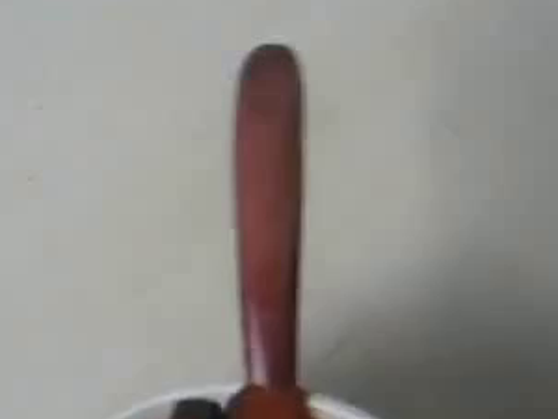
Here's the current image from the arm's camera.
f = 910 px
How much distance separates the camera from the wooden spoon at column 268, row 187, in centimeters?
Estimated at 18.6 centimeters.
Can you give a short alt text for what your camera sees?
Reddish-brown handle above a white rim
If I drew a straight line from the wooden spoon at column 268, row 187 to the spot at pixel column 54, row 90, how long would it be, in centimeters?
Close to 12.6 centimeters.
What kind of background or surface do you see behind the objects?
A plain, pale off-white surface
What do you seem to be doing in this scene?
Possibly handling a reddish-brown handled utensil
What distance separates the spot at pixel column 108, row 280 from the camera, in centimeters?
The depth is 26.4 centimeters.
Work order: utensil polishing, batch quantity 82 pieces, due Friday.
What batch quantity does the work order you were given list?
82 pieces
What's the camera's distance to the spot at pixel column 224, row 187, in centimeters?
Looks like 25.5 centimeters.
